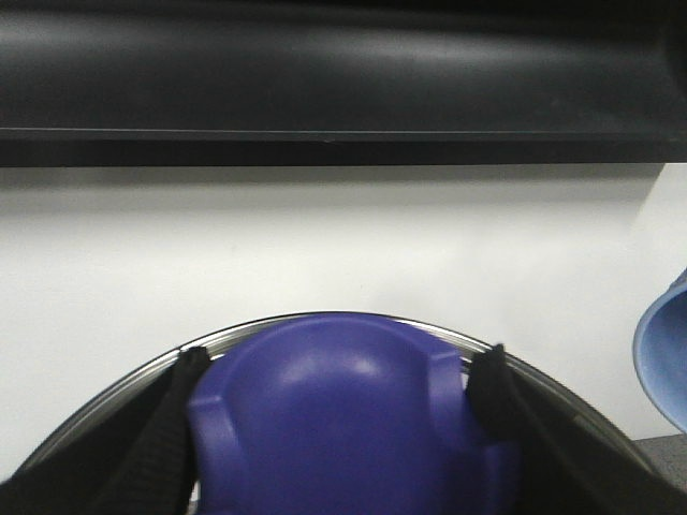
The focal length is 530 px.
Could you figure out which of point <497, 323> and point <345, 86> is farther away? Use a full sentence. Ranking point <497, 323> and point <345, 86> by depth, the farther comes out as point <497, 323>.
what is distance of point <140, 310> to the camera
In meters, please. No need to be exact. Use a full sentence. As far as I can tell, point <140, 310> is 0.40 metres from the camera.
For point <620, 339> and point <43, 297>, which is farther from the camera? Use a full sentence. Of point <620, 339> and point <43, 297>, the one with the larger depth is point <620, 339>.
